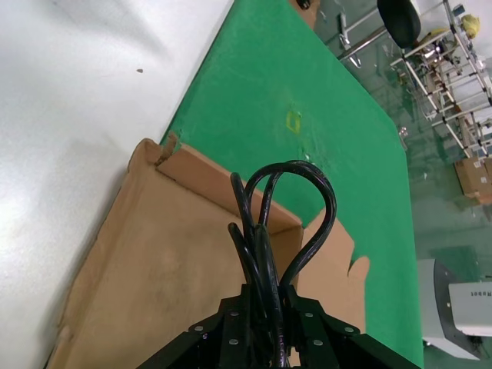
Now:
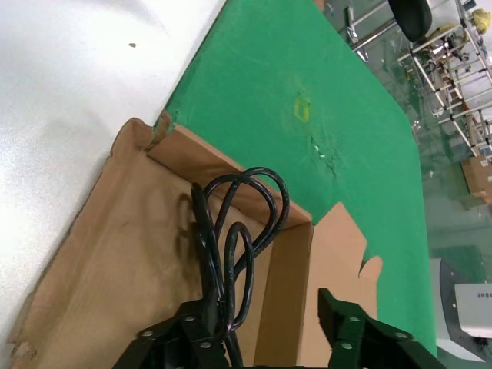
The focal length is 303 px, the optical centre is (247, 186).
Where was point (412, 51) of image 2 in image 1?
[404, 55]
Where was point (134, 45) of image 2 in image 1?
[142, 71]
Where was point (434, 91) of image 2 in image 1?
[427, 94]
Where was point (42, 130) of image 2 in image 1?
[66, 149]
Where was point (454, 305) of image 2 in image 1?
[448, 304]
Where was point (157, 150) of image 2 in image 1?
[164, 164]
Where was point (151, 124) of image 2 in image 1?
[159, 142]
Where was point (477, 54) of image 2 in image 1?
[467, 58]
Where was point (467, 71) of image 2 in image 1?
[458, 74]
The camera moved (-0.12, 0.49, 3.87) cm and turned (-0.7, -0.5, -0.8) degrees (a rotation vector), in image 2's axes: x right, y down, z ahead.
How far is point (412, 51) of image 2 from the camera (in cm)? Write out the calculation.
Match in image 1: (404, 55)
Lens distortion: small
Without the rotation = (404, 55) rotated by (0.7, 0.5, 0.8) degrees = (410, 52)
Parallax in x = 410 − 412 = -2 px, too small to triangulate
Estimated depth ≈ 388.4 cm
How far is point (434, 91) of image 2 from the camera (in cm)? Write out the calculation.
Match in image 1: (427, 94)
Lens distortion: small
Without the rotation = (427, 94) rotated by (0.7, 0.5, 0.8) degrees = (433, 92)
Parallax in x = 433 − 434 = -1 px, too small to triangulate
Estimated depth ≈ 402.9 cm
